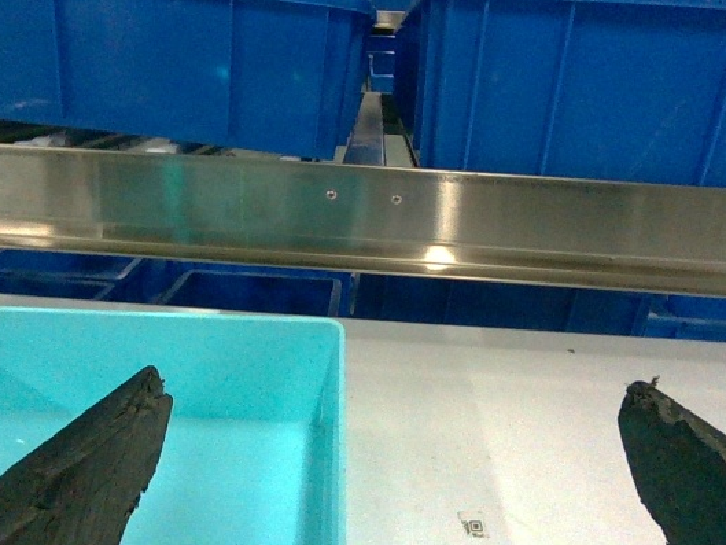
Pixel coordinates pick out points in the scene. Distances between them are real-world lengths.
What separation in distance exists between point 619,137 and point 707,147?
71 millimetres

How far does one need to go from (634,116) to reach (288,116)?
13.45 inches

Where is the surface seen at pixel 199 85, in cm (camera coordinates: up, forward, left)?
(20.5, 59.3, 17.9)

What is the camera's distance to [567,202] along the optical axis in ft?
1.563

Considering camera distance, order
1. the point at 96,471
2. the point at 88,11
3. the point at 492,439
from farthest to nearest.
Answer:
the point at 88,11 > the point at 492,439 > the point at 96,471

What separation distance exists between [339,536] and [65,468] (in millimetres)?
198

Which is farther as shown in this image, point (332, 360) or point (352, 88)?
point (352, 88)

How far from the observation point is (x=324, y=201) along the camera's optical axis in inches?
18.96

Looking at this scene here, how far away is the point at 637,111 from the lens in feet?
1.472

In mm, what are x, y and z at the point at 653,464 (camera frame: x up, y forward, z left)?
(-32, 94, -48)

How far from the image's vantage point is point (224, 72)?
58.4 cm

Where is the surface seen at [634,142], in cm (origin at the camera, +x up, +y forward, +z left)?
(10.8, 46.0, -22.5)

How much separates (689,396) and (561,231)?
0.622 ft

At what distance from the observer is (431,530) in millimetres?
370

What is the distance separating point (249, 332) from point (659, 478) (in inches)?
13.21

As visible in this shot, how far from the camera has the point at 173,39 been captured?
574mm

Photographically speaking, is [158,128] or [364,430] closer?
[364,430]

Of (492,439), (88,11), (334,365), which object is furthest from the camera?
(88,11)

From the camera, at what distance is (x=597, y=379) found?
0.515m

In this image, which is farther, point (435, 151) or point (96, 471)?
point (435, 151)

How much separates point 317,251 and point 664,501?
16.87 inches

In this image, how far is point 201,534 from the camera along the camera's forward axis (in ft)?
1.170

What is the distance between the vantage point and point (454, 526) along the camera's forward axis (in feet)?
1.226
